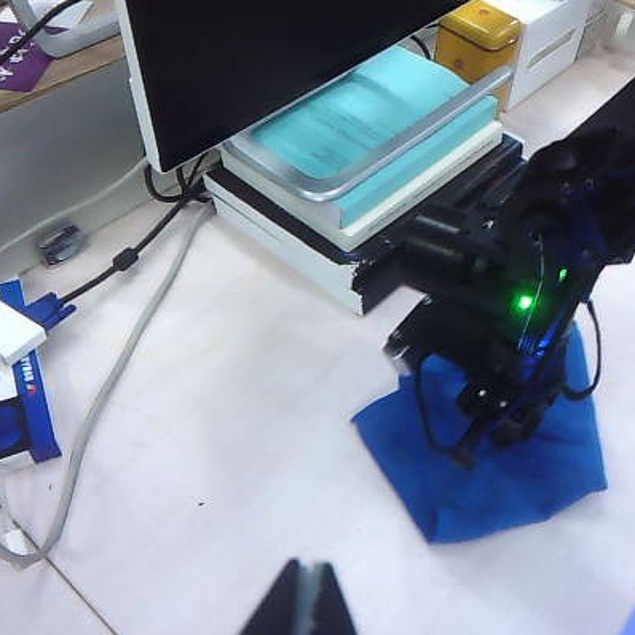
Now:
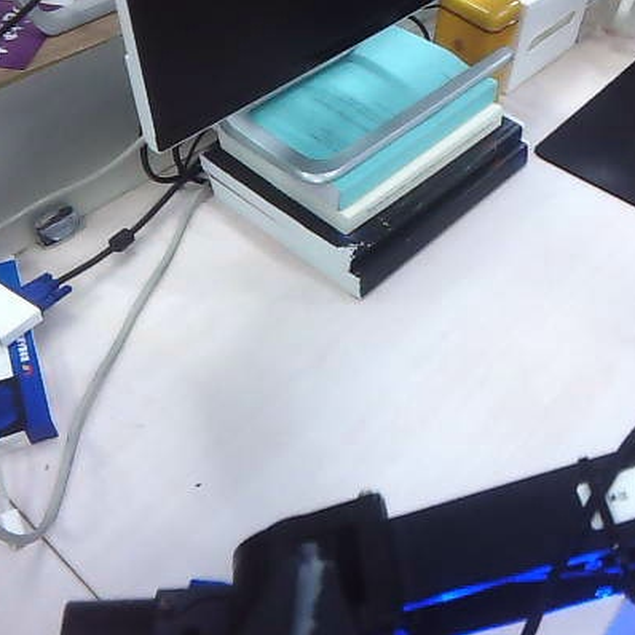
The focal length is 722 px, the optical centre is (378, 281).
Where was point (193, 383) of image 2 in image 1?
[196, 401]
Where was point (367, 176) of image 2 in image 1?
[369, 194]
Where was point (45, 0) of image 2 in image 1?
[51, 23]
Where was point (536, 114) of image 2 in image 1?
[537, 130]
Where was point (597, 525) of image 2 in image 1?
moved
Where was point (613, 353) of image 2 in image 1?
[616, 369]
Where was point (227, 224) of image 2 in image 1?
[230, 242]
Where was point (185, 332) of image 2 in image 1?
[188, 350]
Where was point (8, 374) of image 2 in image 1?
[12, 393]
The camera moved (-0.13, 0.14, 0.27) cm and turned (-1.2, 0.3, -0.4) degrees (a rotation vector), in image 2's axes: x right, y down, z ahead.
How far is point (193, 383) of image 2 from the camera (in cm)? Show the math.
Same point in image 1: (196, 401)
Lens distortion: small
Corrected for the turn = (196, 401) rotated by (1.2, -0.3, 0.4) degrees = (192, 384)
Parallax in x = 192 - 193 = -1 px, too small to triangulate
Depth ≈ 61.4 cm
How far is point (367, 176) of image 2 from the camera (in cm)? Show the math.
Same point in image 1: (369, 194)
Lens distortion: small
Corrected for the turn = (369, 194) rotated by (1.2, -0.3, 0.4) degrees = (366, 179)
Parallax in y = 179 - 176 = 3 px, too small to triangulate
Depth ≈ 67.2 cm
